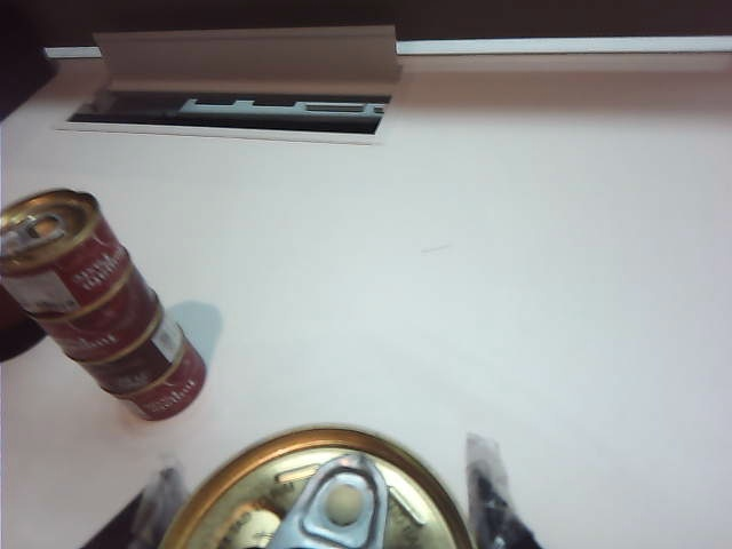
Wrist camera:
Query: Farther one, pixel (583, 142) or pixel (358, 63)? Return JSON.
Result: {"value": "pixel (358, 63)"}
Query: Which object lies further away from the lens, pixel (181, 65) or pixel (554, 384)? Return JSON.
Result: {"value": "pixel (181, 65)"}
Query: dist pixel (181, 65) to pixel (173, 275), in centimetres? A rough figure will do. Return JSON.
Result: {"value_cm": 31}
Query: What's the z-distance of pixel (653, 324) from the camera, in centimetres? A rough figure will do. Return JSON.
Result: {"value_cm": 31}
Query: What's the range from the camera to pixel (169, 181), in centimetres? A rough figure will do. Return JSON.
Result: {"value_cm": 49}
